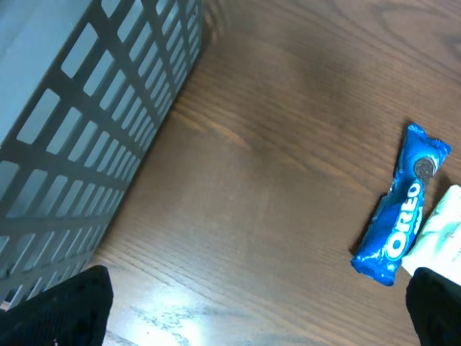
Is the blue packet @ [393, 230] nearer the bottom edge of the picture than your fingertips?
No.
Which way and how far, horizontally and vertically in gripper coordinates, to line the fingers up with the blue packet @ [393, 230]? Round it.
0.15 m right / 0.13 m down.
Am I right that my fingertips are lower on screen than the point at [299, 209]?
Yes.
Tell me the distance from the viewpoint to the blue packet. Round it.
0.34 m.
